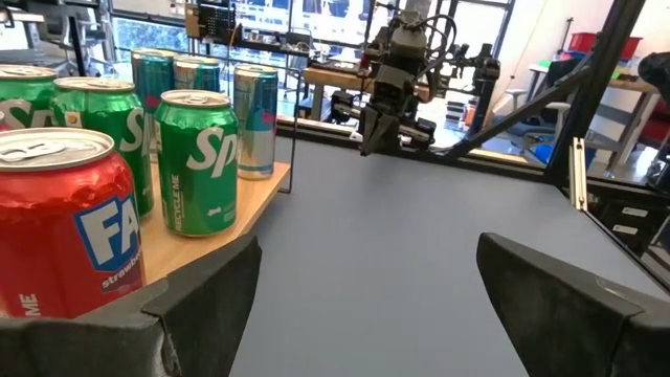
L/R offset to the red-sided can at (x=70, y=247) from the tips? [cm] 14.5 centimeters left
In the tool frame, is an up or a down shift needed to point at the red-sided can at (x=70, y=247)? down
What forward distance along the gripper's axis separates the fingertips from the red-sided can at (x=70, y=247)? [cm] roughly 5.2 centimeters
